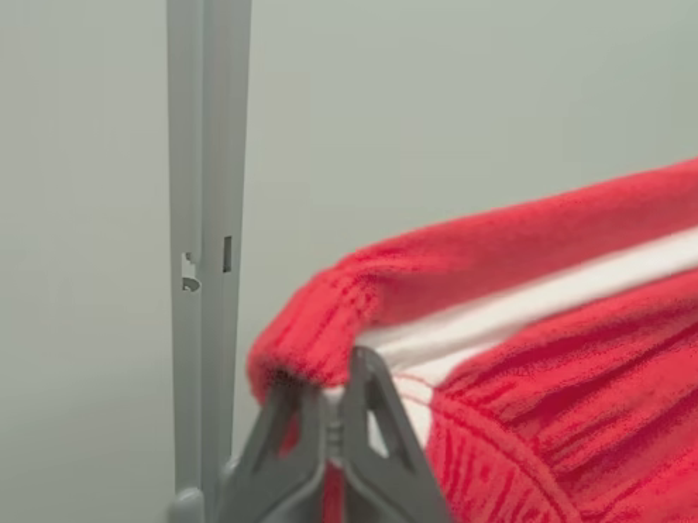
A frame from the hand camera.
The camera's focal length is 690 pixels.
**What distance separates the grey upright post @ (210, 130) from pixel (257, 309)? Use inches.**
About 7.2 inches.

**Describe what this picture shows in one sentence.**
A dark gripper is at a piece of red ribbed fabric with a white stripe, in front of a pale grey-green surface with a grey upright post.

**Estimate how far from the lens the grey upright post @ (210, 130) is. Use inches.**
About 21.7 inches.

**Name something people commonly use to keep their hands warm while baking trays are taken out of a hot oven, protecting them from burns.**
People commonly use oven mitts to protect their hands.

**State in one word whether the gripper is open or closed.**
Closed

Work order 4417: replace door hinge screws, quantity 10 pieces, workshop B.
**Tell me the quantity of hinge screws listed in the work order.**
The work order lists 10 pieces.

